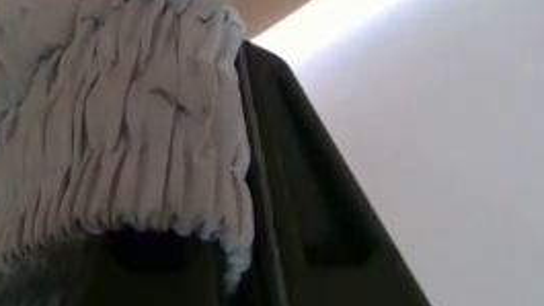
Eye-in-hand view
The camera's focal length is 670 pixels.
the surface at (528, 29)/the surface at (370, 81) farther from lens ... The surface at (370, 81)
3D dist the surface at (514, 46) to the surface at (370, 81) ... 21 centimeters
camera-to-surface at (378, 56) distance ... 101 centimeters
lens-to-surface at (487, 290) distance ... 80 centimeters
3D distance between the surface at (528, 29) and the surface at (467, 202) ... 23 centimeters
